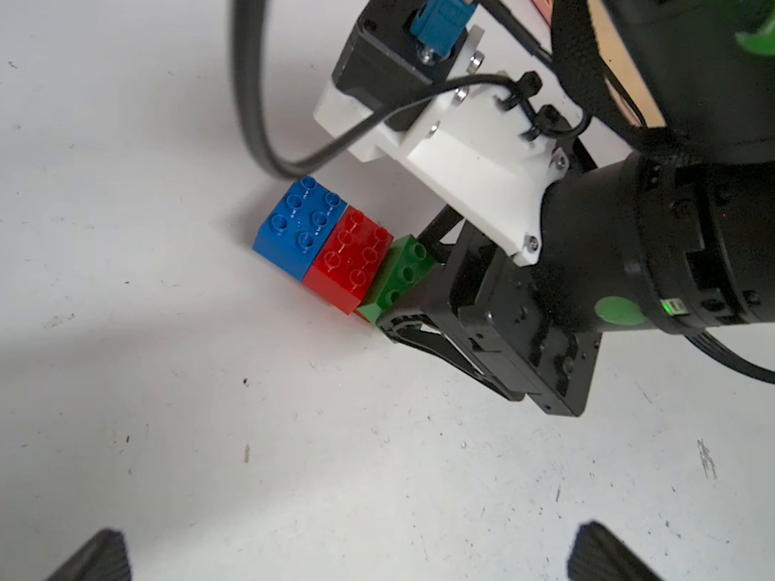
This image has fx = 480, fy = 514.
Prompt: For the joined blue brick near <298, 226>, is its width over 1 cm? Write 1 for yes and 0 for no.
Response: 1

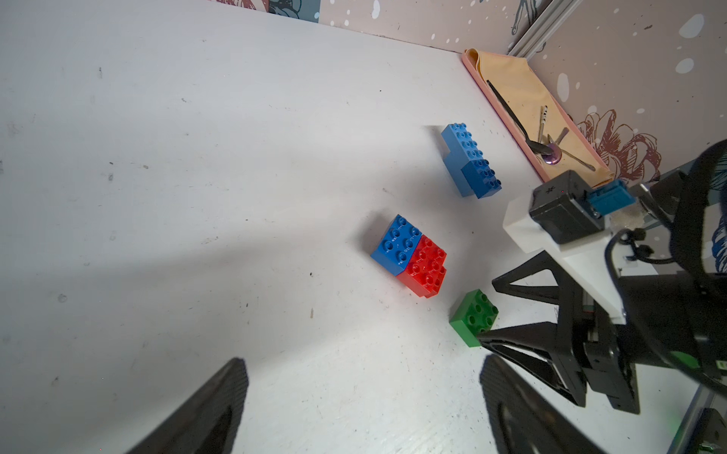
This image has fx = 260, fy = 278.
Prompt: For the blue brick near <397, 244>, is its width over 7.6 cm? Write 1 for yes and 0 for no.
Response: 0

